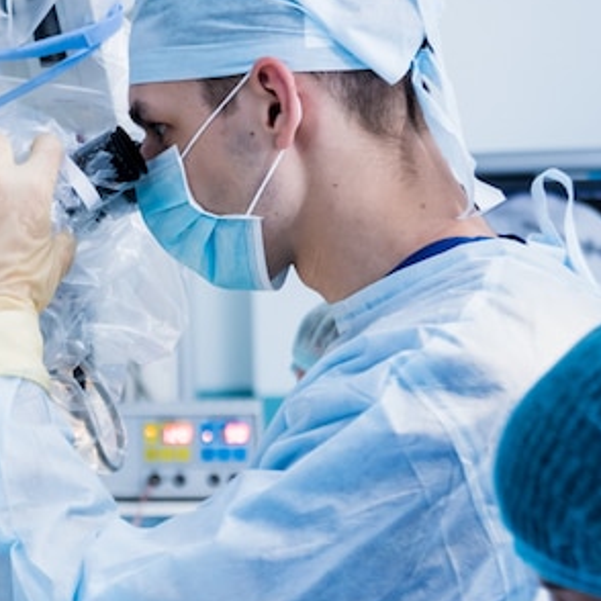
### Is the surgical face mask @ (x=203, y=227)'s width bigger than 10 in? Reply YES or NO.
NO

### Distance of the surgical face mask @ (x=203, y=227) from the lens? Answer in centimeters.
Approx. 151.7 cm

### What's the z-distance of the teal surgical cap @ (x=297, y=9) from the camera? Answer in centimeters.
Approx. 146.8 cm

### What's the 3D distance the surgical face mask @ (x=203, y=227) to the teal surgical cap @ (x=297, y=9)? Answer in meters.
Approx. 0.172 m

